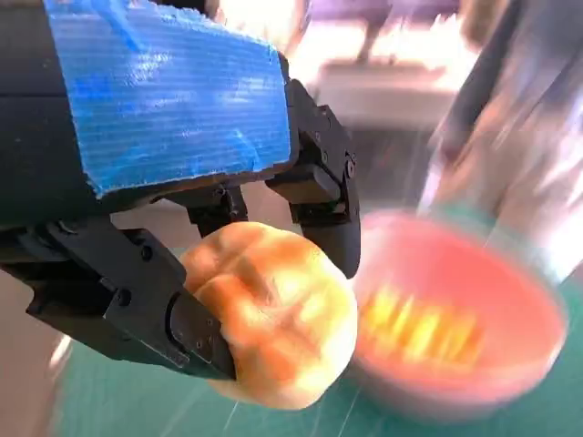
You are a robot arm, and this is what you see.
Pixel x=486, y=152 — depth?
Around 67 centimetres
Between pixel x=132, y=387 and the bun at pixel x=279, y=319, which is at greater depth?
Pixel x=132, y=387
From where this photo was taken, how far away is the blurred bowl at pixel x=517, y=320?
Around 30 centimetres
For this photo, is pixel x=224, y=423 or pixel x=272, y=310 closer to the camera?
Pixel x=272, y=310
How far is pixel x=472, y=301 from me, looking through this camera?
Around 34 centimetres
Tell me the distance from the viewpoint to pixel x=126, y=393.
Around 32 centimetres
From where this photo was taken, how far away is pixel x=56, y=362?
Around 35 centimetres
